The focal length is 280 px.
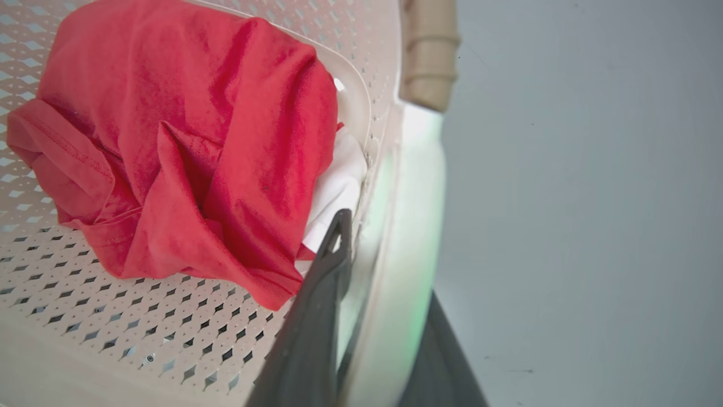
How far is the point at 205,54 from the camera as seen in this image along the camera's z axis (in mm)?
183

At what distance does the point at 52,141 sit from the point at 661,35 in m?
0.721

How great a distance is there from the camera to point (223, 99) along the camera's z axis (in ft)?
0.625

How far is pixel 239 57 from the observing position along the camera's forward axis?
189 mm

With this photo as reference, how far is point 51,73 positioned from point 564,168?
1.810 ft

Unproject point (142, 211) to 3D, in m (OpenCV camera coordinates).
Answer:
(-0.154, 0.008, 0.195)

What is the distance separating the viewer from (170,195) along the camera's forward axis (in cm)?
17.9

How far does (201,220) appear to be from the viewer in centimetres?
17.6

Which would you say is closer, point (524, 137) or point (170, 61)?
point (170, 61)

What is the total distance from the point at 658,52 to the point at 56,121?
704 mm

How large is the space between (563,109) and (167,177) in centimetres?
48.7

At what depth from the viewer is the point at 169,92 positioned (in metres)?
0.188

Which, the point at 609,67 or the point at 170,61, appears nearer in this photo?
the point at 170,61

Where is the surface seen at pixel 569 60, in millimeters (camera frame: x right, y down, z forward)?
(304, -201, 397)

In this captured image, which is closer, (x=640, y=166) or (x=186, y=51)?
(x=186, y=51)

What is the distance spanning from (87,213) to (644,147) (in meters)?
0.652

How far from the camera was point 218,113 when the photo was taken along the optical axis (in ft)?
0.620

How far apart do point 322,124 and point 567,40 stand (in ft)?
1.394

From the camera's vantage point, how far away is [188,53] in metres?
0.180

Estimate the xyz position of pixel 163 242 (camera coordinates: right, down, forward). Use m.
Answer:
(-0.128, 0.028, 0.181)

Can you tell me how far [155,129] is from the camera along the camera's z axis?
189 mm
